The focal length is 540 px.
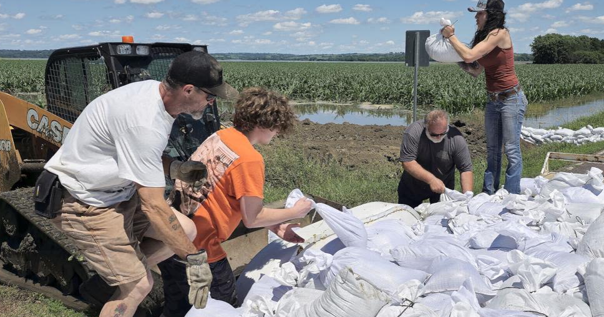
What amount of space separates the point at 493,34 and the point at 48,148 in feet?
13.3

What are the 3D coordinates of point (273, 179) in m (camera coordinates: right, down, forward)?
(-0.42, 0.31, 7.95)

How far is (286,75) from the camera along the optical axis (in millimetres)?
31861

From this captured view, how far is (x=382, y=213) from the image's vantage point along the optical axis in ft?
13.0

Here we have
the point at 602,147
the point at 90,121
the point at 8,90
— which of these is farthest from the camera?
the point at 8,90

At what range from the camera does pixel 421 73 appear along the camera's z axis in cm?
3045

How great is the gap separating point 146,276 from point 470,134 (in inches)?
386

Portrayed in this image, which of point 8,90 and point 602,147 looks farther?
point 8,90

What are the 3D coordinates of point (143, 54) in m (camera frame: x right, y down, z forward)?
(-1.23, -0.81, 4.28)

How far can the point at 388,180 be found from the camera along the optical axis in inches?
310

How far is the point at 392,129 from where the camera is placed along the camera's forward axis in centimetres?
1315

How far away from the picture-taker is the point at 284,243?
3.43 meters

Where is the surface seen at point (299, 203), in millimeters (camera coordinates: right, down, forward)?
(-16, 260, 3127)

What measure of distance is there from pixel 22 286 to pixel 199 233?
2.35 meters

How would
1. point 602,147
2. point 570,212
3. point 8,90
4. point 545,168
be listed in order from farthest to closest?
point 8,90 > point 602,147 > point 545,168 > point 570,212

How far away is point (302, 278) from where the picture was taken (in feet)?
9.74

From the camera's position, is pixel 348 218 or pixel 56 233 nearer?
pixel 348 218

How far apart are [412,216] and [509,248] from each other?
0.93 meters

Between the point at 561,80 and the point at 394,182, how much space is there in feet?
78.1

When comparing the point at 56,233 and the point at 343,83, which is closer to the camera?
the point at 56,233

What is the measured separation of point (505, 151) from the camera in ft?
15.8

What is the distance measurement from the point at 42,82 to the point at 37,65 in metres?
19.4

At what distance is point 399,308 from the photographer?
243cm
